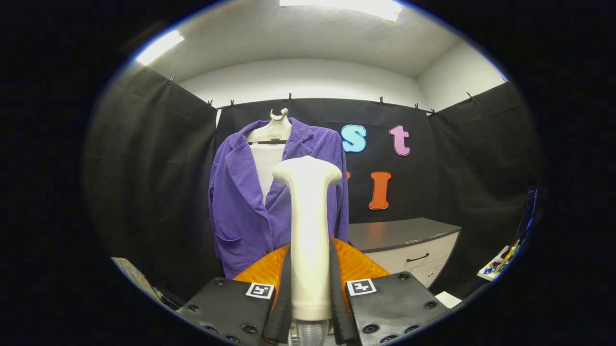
Q: How far is the smooth cream plastic garment steamer @ (308, 230) from where the picture was taken?
A: 4.6 inches
Q: Which is nearer in depth, pixel (417, 143) or the soft purple corduroy jacket @ (240, 206)?
A: The soft purple corduroy jacket @ (240, 206)
Q: what depth is pixel (245, 143) at
A: 18.5 inches
Q: Looking at this photo, would you say pixel (284, 110) is nearer to the camera than pixel (243, 257)? Write 1 for yes and 0 for no.
A: 0
Q: how far away is the soft purple corduroy jacket @ (240, 206) from the smooth cream plastic garment steamer @ (308, 230)
A: 14.9 inches
